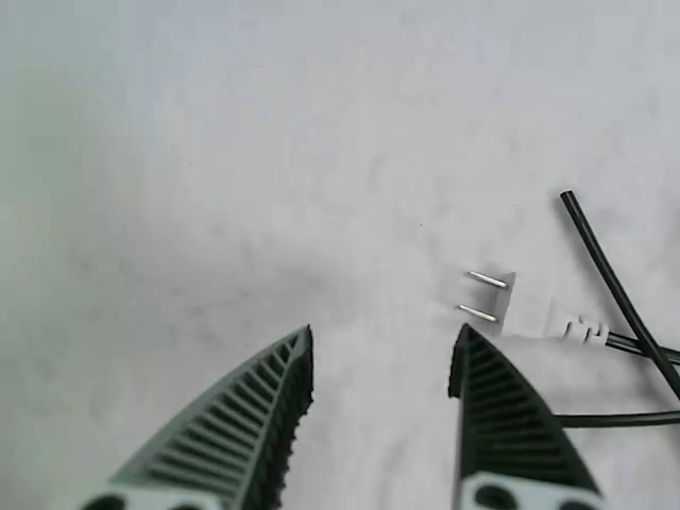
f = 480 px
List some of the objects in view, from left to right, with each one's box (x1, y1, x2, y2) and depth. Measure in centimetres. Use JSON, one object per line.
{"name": "white power plug", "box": [459, 271, 610, 345], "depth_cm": 17.0}
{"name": "black cable", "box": [556, 411, 680, 428], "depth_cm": 16.4}
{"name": "black cable", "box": [606, 333, 680, 366], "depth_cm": 17.2}

